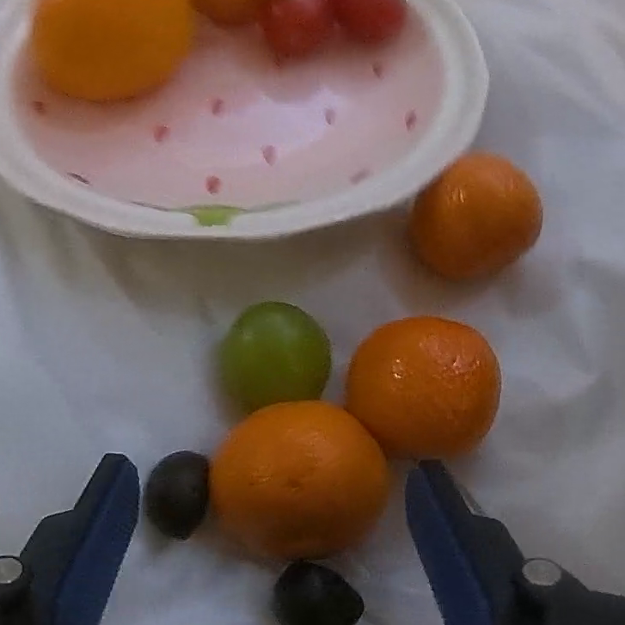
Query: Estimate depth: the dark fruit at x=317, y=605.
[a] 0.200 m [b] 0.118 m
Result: [b]
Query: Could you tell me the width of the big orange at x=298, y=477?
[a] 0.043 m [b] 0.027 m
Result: [a]
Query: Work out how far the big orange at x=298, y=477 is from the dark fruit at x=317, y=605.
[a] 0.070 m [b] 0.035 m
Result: [b]
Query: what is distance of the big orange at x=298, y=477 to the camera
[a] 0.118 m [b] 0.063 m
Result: [a]
